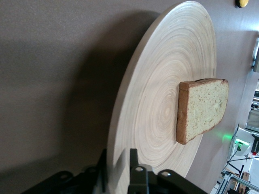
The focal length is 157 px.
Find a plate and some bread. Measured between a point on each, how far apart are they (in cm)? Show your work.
Plate: at (162, 101), depth ≈ 22.1 cm
Bread: at (202, 109), depth ≈ 28.4 cm
Gap in the image plane ≈ 8.7 cm
Depth gap = 28.4 - 22.1 = 6.3 cm
Distance = √(gap in the image plane² + depth gap²) = √(8.7² + 6.3²) = 10.7 cm
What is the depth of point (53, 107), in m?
0.13
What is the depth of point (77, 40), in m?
0.14
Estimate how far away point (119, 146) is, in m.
0.12
